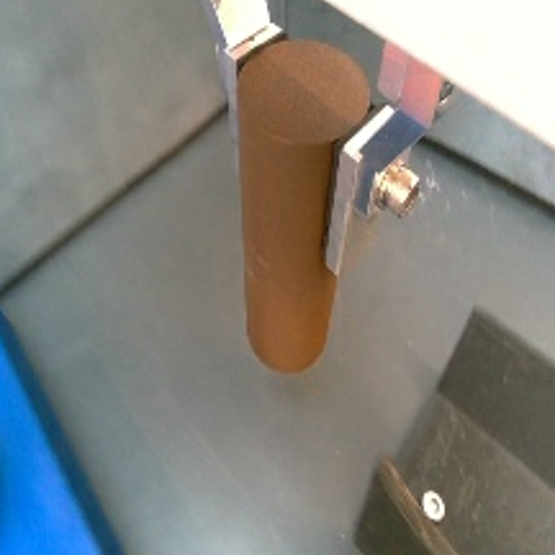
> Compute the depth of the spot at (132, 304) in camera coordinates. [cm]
27.0 cm
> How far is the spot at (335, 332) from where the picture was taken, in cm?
25.2 cm
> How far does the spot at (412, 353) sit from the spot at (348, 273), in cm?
5.9 cm
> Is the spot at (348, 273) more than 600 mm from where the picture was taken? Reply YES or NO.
NO
